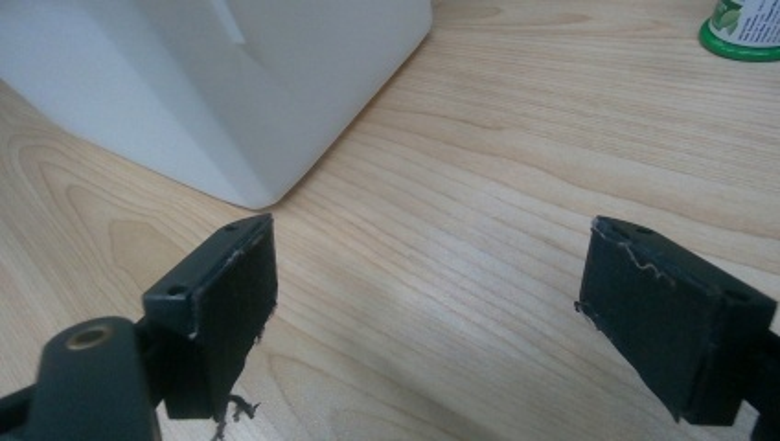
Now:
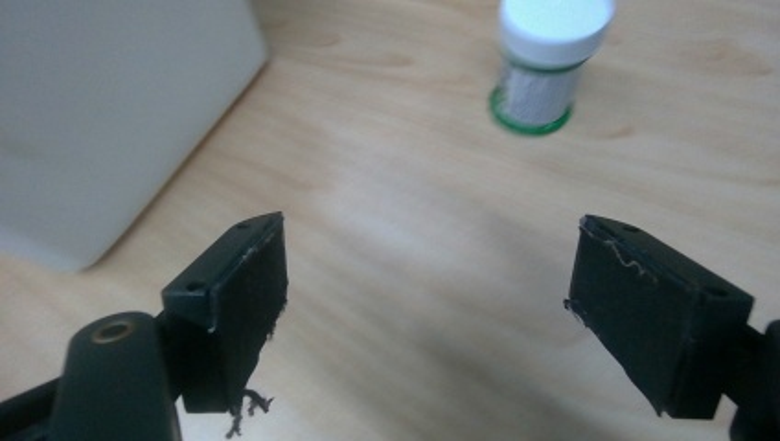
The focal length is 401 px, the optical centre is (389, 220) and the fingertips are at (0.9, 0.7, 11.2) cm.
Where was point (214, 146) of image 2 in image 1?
[385, 102]
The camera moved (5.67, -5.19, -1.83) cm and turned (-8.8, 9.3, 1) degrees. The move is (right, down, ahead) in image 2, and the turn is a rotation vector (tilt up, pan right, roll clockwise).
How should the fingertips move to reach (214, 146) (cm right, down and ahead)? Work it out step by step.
Same point in image 1: (385, 102)
Lens distortion: small
With the camera's turn undone = (385, 102) rotated by (8.8, -9.3, -1) degrees = (314, 29)
Shift in y = 29 - 146 = -117 px
Pixels from centre = 29 - 220 = -191 px
Depth = (focal length · move down - pixels from centre · move ahead) / shift = (401 · (-5.19) - (-191) · (-1.83)) / (-117) = (-2081.19 - 349.53) / (-117) = -2430.72 / (-117) = 20.8 cm
Right of the camera = (x - centre x) · depth / focal length = (214 - 389) · 20.8 / 401 = -9.1 cm
Down from the camera = (y - centre y) · depth / focal length = (146 - 220) · 20.8 / 401 = -3.8 cm
From the fingertips = (right, down, depth) - fingertips = (-9.1, -3.8, 20.8) - (0.9, 0.7, 11.2) = (-10.0, -4.5, 9.6) cm
Between the fingers? no
